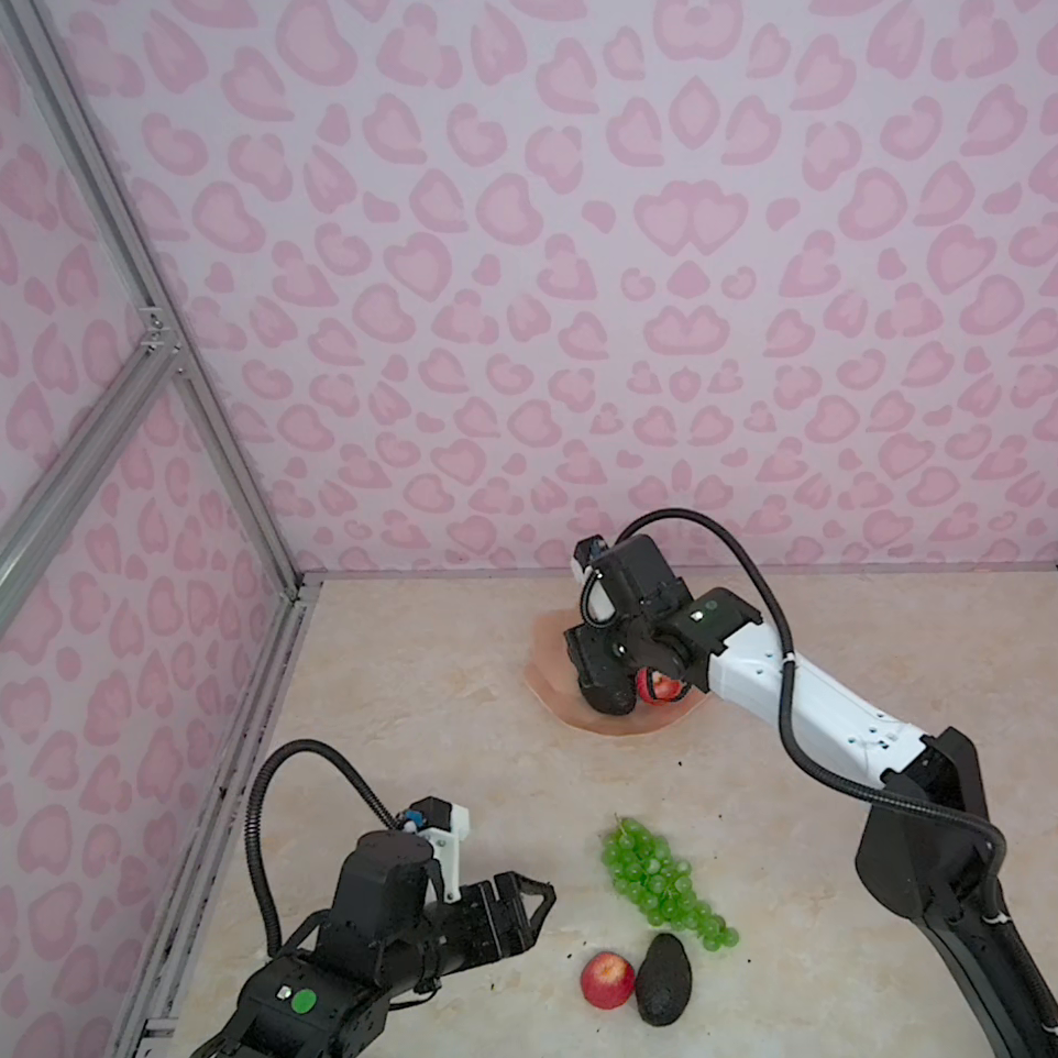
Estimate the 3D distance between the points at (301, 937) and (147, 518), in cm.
59.7
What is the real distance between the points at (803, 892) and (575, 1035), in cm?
28.8
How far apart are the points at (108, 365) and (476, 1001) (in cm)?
77.4
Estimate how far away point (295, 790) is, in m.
1.011
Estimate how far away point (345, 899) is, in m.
0.582
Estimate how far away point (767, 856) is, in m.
0.948
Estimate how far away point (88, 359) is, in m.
0.846
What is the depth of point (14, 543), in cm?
71.4
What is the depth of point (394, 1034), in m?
0.830
